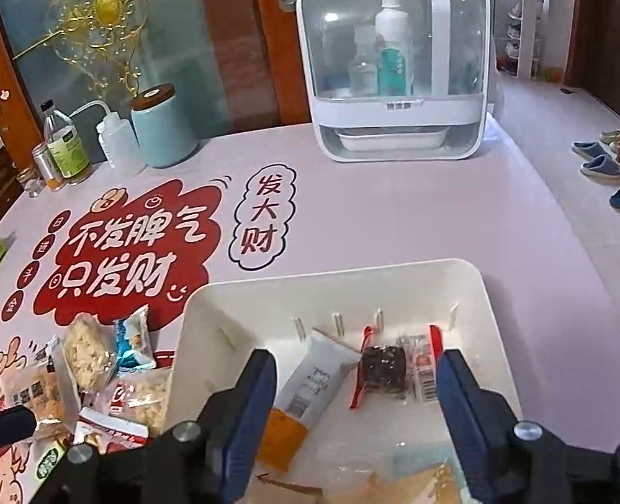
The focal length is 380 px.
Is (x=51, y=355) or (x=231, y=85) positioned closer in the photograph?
(x=51, y=355)

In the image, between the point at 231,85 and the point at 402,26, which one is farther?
the point at 231,85

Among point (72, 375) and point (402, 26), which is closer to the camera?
point (72, 375)

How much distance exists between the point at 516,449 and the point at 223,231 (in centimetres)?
47.6

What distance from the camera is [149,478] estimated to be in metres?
0.064

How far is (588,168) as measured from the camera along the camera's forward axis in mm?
1529

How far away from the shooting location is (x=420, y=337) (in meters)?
0.338

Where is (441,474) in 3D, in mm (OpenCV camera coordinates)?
(90, 159, 225)

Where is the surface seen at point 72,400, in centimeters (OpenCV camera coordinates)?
(-25.8, 15.4, 32.5)

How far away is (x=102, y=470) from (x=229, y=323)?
0.918ft

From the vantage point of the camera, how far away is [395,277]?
306 millimetres

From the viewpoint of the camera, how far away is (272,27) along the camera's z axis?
23.02 inches

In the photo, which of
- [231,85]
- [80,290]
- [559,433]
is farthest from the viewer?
[231,85]

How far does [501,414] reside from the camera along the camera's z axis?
0.079 metres

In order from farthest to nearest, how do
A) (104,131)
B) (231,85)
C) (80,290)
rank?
(231,85)
(104,131)
(80,290)

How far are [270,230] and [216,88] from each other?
399 mm

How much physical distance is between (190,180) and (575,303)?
592 millimetres

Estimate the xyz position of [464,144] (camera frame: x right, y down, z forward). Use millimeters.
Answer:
(225, -161, 512)

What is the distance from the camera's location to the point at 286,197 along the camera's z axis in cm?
53.5

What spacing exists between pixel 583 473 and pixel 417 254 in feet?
1.216

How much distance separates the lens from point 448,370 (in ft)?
0.342

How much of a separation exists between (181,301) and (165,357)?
0.076 meters

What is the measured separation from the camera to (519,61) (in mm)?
2418
